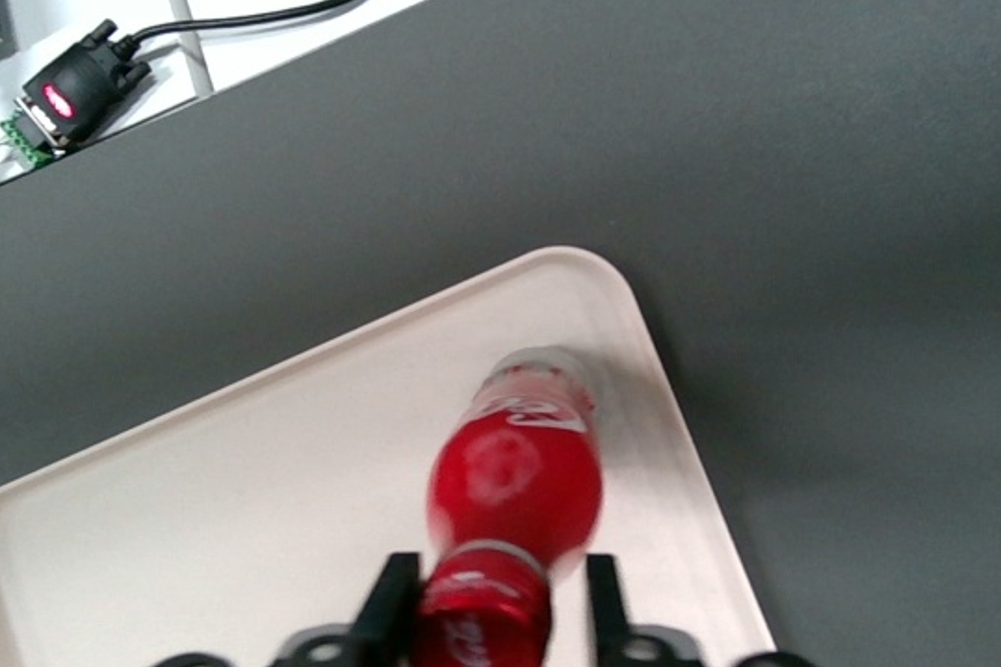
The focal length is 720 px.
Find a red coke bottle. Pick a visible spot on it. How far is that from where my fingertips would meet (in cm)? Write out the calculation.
Where the fingertips would meet: pixel (491, 594), depth ≈ 15.5 cm
Red coke bottle: pixel (515, 483), depth ≈ 17.8 cm
Ahead = object depth - fingertip depth = 17.8 - 15.5 = 2.3 cm
Right of the fingertips ≈ 0.5 cm
Down from the fingertips ≈ -2.0 cm
Distance = √(ahead² + right² + down²) = √(2.3² + 0.5² + (-2.0)²) = 3.1 cm
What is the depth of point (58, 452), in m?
0.363
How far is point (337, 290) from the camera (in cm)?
33.5
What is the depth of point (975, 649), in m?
0.285
